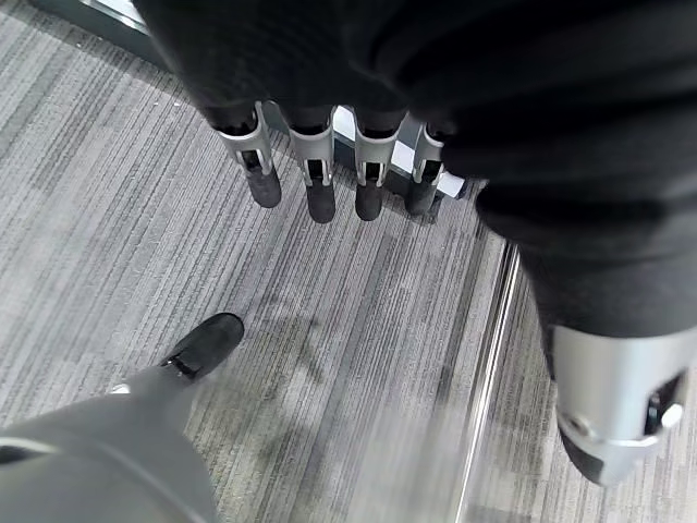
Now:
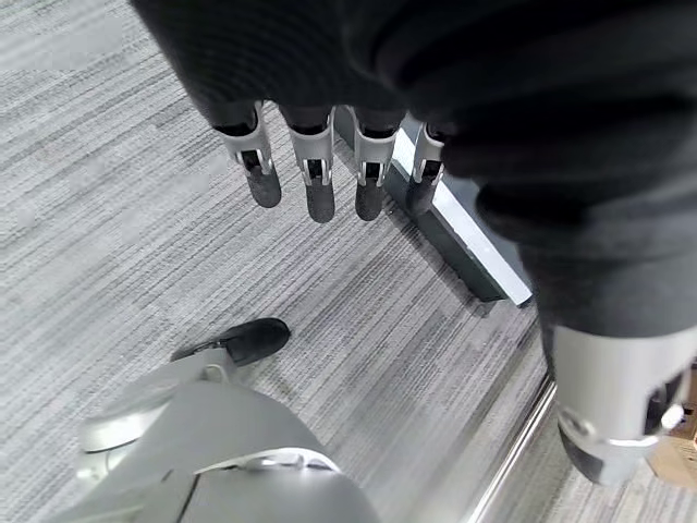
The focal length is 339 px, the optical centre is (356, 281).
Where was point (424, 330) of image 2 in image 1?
[378, 260]
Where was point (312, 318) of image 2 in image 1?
[260, 297]
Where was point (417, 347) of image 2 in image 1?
[378, 279]
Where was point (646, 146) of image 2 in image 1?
on the gripper
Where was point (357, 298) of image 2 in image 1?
[298, 257]
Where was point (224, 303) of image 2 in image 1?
[161, 320]
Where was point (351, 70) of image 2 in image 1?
on the gripper
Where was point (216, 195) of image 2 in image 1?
[95, 213]
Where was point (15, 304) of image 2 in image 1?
out of view
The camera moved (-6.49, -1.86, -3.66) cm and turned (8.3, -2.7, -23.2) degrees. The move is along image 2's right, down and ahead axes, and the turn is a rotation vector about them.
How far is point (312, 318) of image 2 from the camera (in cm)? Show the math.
Match in image 1: (260, 297)
Lens distortion: small
Without the rotation = (260, 297) rotated by (-8.3, 2.7, 23.2) degrees = (268, 309)
Parallax in x = 268 - 312 = -44 px
Pixels from centre = 268 - 356 = -88 px
Depth = (focal length * move right - pixels from centre * move ahead) / parallax = (339 * (-6.49) - (-88) * (-3.66)) / (-44) = (-2200.11 - 322.08) / (-44) = -2522.19 / (-44) = 57.3 cm
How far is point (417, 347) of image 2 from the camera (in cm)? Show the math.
Match in image 1: (378, 279)
Lens distortion: small
Without the rotation = (378, 279) rotated by (-8.3, 2.7, 23.2) degrees = (383, 339)
Parallax in x = 383 - 417 = -34 px
Pixels from centre = 383 - 356 = 27 px
Depth = (focal length * move right - pixels from centre * move ahead) / parallax = (339 * (-6.49) - 27 * (-3.66)) / (-34) = (-2200.11 - (-98.82)) / (-34) = -2101.29 / (-34) = 61.8 cm
